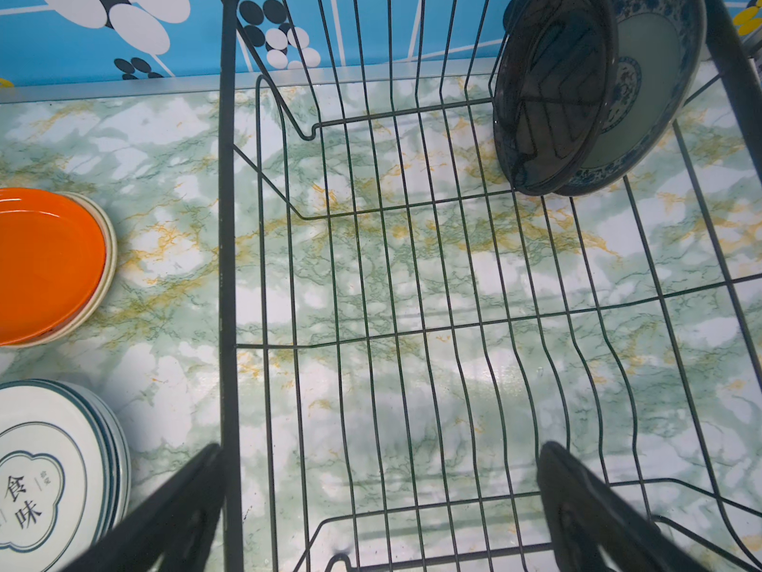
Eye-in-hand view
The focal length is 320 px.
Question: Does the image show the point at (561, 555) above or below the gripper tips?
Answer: In the image, the point at (561, 555) is below the gripper tips.

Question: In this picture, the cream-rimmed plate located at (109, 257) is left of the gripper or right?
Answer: That's left.

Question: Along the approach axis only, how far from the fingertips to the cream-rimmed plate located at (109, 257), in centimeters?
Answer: The cream-rimmed plate located at (109, 257): 23.9 centimeters.

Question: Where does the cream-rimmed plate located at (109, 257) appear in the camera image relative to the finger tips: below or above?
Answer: The cream-rimmed plate located at (109, 257) appears above the finger tips in the camera image.

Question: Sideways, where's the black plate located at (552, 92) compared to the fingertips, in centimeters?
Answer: Roughly 14.9 centimeters right.

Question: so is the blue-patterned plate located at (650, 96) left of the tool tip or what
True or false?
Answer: False.

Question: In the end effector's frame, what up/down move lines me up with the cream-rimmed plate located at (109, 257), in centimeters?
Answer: Move 4.0 centimeters down.

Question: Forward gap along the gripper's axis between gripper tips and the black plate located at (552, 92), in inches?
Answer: 9.8 inches forward.

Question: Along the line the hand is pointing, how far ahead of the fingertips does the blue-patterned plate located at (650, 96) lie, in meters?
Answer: Still 0.202 meters.

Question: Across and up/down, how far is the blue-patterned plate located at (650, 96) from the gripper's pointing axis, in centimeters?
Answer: Go 19.8 centimeters right and 9.5 centimeters up.

